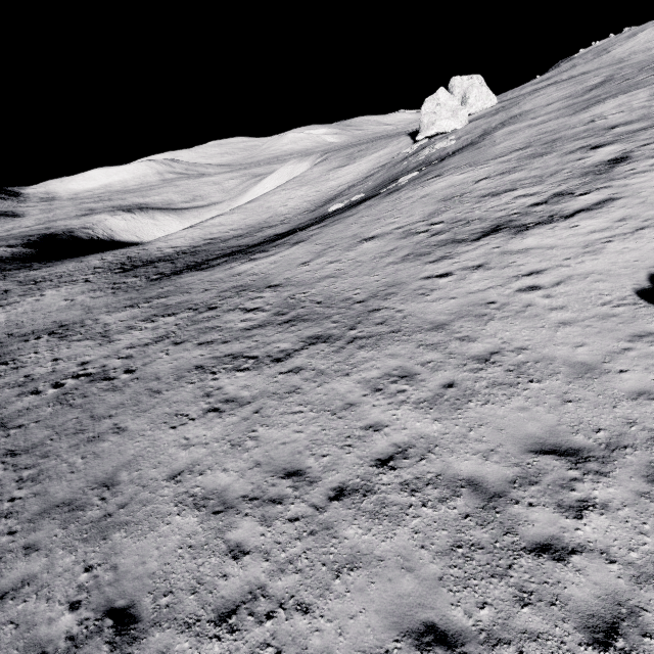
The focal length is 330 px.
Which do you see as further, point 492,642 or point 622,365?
point 622,365

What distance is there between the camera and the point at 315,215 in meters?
41.8

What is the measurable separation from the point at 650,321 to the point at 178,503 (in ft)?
42.3

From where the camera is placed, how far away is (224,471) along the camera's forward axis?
8.70 metres

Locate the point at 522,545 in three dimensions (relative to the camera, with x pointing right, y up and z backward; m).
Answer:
(3.30, -3.68, -5.51)

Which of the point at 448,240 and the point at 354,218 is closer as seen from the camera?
the point at 448,240

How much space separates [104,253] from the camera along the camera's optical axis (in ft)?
187

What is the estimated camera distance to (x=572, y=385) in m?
7.68

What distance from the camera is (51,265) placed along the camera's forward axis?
5569 centimetres

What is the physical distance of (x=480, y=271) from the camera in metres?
12.9

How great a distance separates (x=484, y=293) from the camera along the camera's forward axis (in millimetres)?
11680

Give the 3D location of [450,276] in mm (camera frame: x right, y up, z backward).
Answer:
(5057, 2077, -13430)

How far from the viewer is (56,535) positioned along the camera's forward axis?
27.5ft

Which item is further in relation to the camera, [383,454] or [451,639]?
[383,454]

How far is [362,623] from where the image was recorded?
207 inches

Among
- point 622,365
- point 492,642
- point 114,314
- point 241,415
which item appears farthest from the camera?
point 114,314

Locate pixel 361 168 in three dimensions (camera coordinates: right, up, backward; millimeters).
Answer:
(5957, 27653, -56906)

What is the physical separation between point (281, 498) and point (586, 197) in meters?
17.3

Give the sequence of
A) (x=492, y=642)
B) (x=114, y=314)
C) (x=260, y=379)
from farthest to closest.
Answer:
(x=114, y=314) > (x=260, y=379) > (x=492, y=642)

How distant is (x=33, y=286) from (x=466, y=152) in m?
54.6

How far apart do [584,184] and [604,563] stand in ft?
55.4

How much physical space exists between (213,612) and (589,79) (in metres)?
59.9

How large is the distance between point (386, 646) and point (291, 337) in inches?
395
